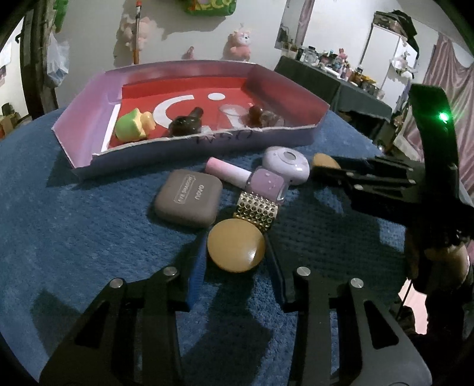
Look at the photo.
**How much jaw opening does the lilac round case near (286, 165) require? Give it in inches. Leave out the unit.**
2.1

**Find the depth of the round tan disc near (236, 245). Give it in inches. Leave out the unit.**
4.4

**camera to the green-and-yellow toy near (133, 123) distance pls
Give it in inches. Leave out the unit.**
6.5

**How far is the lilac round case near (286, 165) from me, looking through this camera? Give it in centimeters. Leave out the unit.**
17.3

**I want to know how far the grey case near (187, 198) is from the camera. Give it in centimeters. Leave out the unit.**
13.3

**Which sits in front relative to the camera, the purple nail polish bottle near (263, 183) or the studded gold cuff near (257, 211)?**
studded gold cuff

